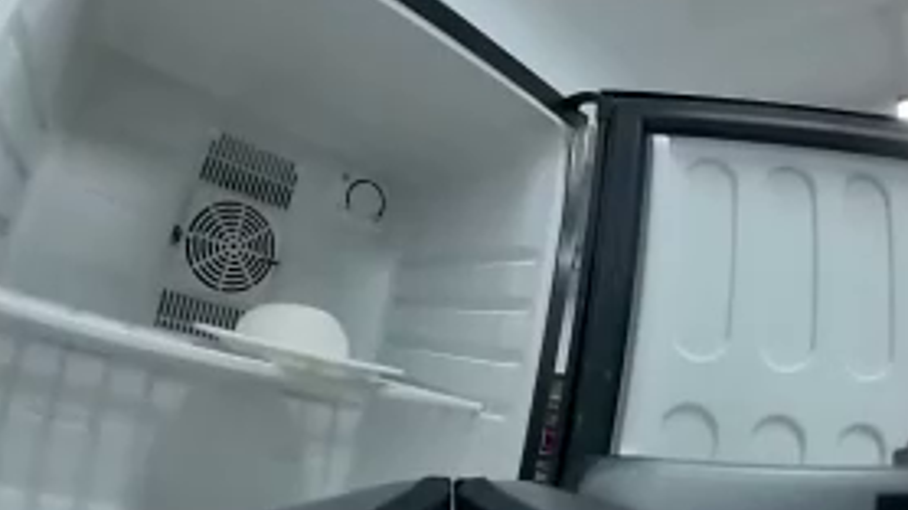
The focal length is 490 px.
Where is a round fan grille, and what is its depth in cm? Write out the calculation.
Location: (227, 243)
Edges: (198, 213), (263, 278)
Size in the image = sqrt((263 - 198)^2 + (278 - 213)^2) = 92 px
True size ≈ 8.1 cm
Depth = focal length * true size / size in the image = 490 * 8.1 / 92 = 43.1 cm
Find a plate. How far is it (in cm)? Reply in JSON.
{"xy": [292, 357], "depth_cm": 29.2}
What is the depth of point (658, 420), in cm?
30.0
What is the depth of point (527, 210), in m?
0.396
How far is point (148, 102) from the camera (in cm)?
38.1
